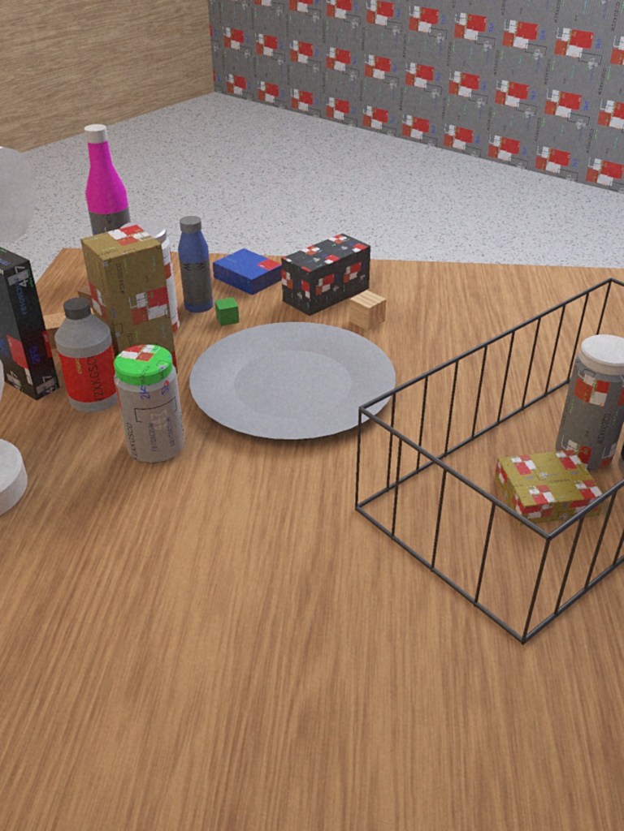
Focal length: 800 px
How wide does the block @ (367, 310) measure?
Options: 3.2 centimeters | 5.1 centimeters | 13.0 centimeters | 8.1 centimeters

5.1 centimeters

How wide does the bottle @ (86, 358) measure?
Options: 3.3 centimeters | 6.3 centimeters

6.3 centimeters

How big is the bottle @ (86, 358) along its longest side?
Options: 14.2 centimeters | 145.0 centimeters | 66.8 centimeters | 30.8 centimeters

14.2 centimeters

